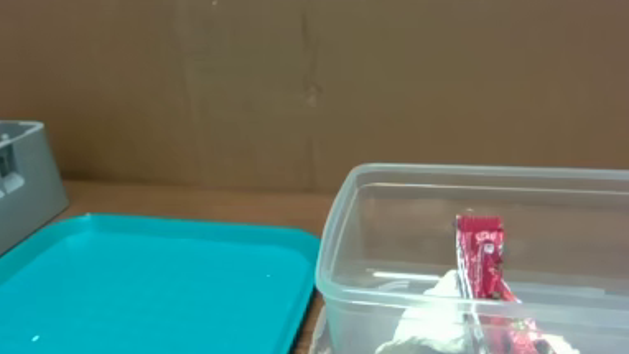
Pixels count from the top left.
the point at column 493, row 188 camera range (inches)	16
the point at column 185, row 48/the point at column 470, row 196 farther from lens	point at column 185, row 48
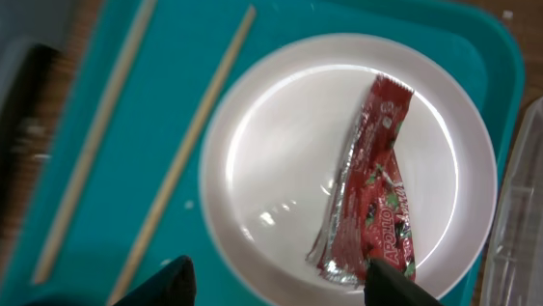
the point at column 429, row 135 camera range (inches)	8
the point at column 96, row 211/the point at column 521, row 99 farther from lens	point at column 96, row 211
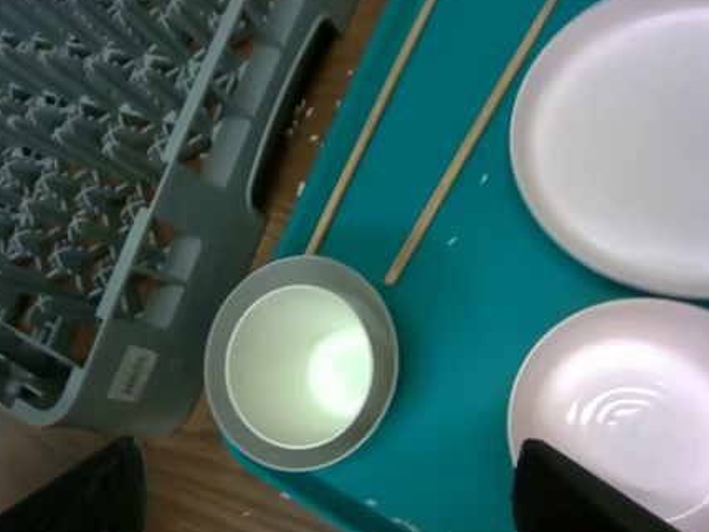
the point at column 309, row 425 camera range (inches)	13
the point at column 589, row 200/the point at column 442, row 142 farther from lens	point at column 442, row 142
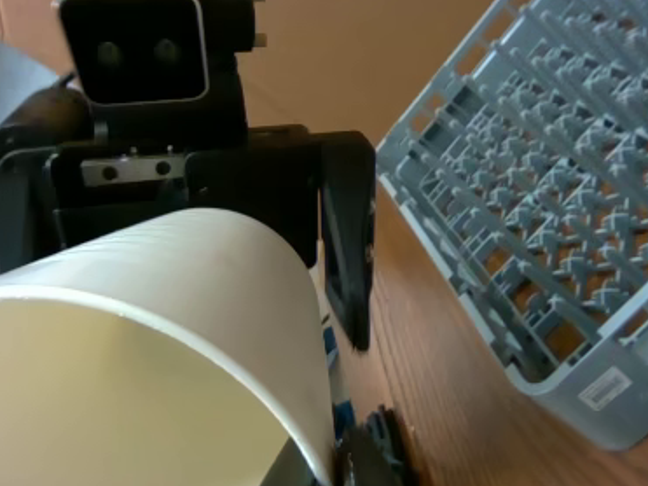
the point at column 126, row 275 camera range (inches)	3
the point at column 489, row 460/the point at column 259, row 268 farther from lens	point at column 489, row 460
